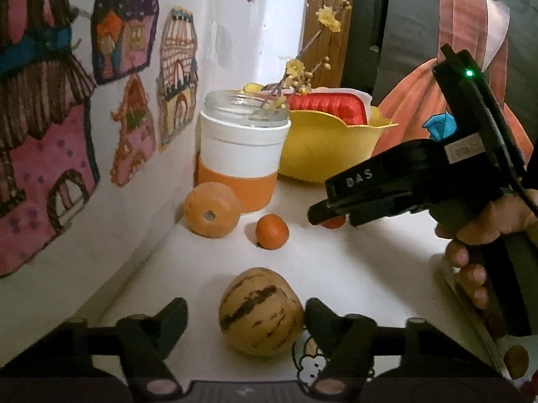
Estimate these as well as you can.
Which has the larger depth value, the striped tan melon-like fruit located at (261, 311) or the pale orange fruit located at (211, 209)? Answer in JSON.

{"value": "pale orange fruit"}

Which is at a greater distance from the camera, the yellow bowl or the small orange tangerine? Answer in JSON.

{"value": "yellow bowl"}

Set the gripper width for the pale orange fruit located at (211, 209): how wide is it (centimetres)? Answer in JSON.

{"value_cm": 4.8}

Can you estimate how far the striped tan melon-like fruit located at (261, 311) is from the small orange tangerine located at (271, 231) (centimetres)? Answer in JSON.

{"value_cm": 10.5}

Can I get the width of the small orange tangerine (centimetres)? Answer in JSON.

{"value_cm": 2.9}

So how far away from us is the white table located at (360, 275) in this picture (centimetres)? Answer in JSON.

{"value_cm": 23.0}

